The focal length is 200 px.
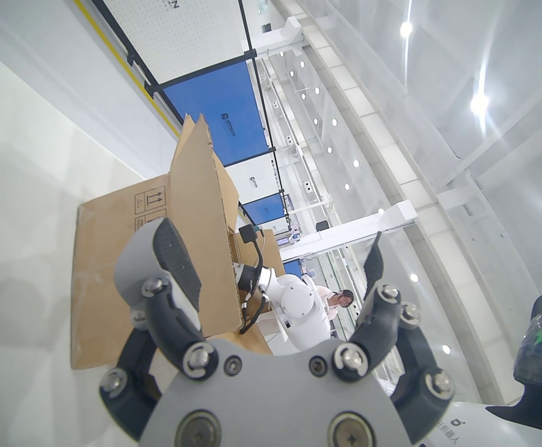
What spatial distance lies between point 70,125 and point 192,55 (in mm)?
2191

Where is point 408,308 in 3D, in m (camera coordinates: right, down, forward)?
(0.052, 0.034, 0.077)

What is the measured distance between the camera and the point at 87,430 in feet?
0.702

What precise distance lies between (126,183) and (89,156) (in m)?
0.087

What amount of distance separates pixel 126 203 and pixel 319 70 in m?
9.848

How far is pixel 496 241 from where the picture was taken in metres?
4.737

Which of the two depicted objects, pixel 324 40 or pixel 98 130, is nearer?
pixel 98 130

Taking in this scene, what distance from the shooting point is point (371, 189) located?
7.087 metres

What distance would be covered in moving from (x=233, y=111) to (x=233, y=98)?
0.162 meters

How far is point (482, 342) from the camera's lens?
15.435 feet

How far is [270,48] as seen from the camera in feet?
24.159

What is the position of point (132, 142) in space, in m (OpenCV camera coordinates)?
(-1.135, -0.637, 1.539)

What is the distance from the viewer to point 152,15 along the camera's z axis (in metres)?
1.520

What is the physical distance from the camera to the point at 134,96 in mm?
1748

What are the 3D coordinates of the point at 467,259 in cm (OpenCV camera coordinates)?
(513.2, 98.0, 516.6)

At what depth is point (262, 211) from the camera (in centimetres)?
505.1

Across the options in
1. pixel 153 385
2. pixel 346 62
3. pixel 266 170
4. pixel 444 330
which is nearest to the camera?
pixel 153 385

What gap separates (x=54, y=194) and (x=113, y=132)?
148.3 cm

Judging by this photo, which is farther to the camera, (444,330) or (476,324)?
(444,330)

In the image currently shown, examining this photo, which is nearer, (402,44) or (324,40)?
(402,44)

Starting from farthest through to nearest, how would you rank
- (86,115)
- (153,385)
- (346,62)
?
(346,62)
(86,115)
(153,385)

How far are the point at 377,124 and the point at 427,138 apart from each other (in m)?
1.522

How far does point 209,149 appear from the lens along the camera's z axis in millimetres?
223
